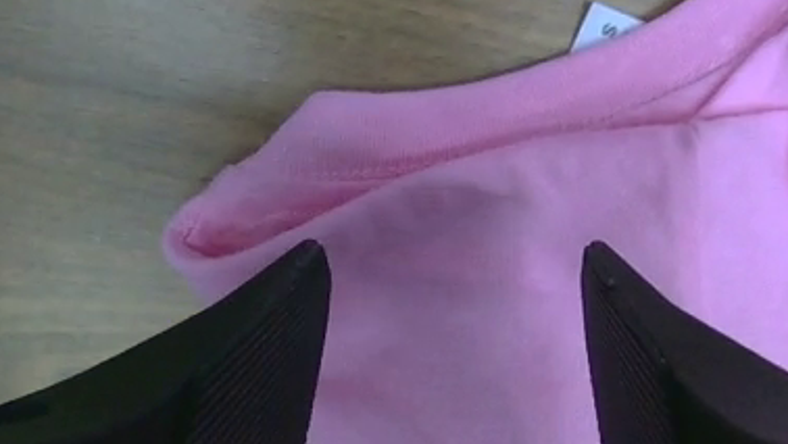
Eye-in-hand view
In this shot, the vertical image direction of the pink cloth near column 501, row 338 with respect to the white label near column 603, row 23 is down.
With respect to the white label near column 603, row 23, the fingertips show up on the left side of the frame.
